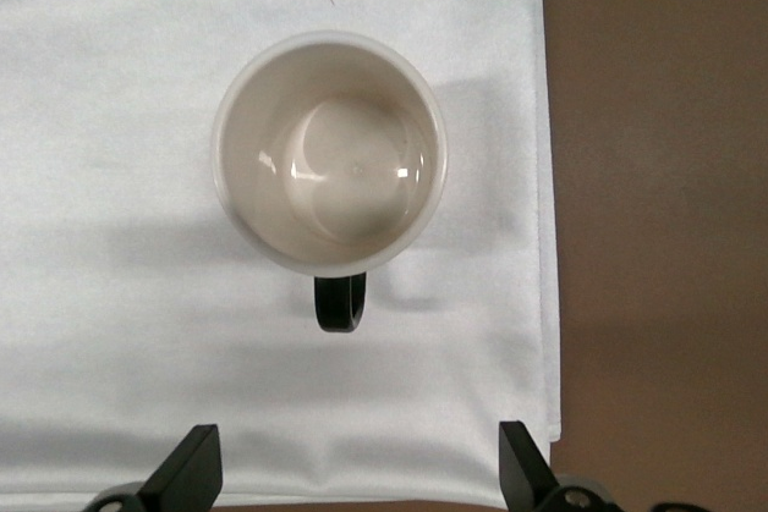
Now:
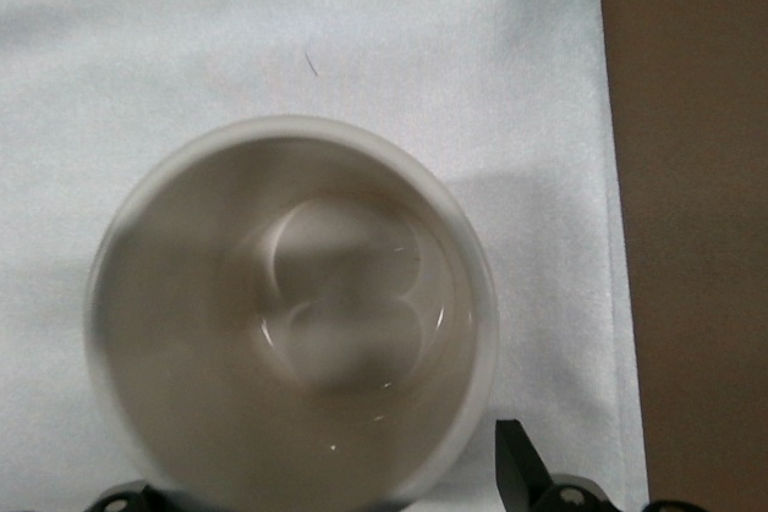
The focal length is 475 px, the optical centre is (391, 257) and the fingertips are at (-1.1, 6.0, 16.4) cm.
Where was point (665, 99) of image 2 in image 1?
[583, 24]
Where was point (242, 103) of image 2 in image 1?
[279, 25]
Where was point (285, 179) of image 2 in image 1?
[314, 80]
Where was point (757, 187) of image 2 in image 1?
[646, 91]
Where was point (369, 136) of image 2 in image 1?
[382, 46]
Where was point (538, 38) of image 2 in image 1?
out of view
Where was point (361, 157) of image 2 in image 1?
[376, 61]
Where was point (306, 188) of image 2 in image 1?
[328, 90]
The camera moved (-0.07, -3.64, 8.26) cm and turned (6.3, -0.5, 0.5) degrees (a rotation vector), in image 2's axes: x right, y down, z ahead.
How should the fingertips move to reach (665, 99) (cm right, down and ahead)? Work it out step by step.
Match in image 1: (583, 24)
Lens distortion: small
With the camera's turn undone = (583, 24) rotated by (-6.3, 0.5, -0.5) degrees = (577, 83)
Disparity in x = 577 - 665 = -88 px
Pixels from centre = 577 - 391 = 186 px
Depth = (focal length * move right - pixels from centre * move ahead) / disparity = (475 * (-0.07) - 186 * 8.26) / (-88) = (-33.25 - 1536.36) / (-88) = -1569.61 / (-88) = 17.8 cm
Right of the camera ~ 10.4 cm
Down from the camera ~ -6.0 cm
Offset = (right, down, depth) - fingertips = (10.4, -6.0, 17.8) - (-1.1, 6.0, 16.4) = (11.5, -12.0, 1.4) cm
Is that point where the fingertips would close? no
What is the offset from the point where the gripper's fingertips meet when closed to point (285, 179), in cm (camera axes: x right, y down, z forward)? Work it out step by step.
Match in image 1: (314, 80)
Lens distortion: small
With the camera's turn undone = (314, 80) rotated by (-6.3, 0.5, -0.5) degrees = (319, 138)
Disparity in y = 138 - 179 = -41 px
Pixels from centre = 138 - 257 = -119 px
Depth = (focal length * move down - pixels from centre * move ahead) / disparity = (475 * (-3.64) - (-119) * 8.26) / (-41) = (-1729 - (-982.94)) / (-41) = -746.06 / (-41) = 18.2 cm
Right of the camera = (x - centre x) * depth / focal length = (285 - 391) * 18.2 / 475 = -4.1 cm
Down from the camera = (y - centre y) * depth / focal length = (179 - 257) * 18.2 / 475 = -3.0 cm
Offset = (right, down, depth) - fingertips = (-4.1, -3.0, 18.2) - (-1.1, 6.0, 16.4) = (-3.0, -9.0, 1.8) cm
Is that point where the fingertips would close? no
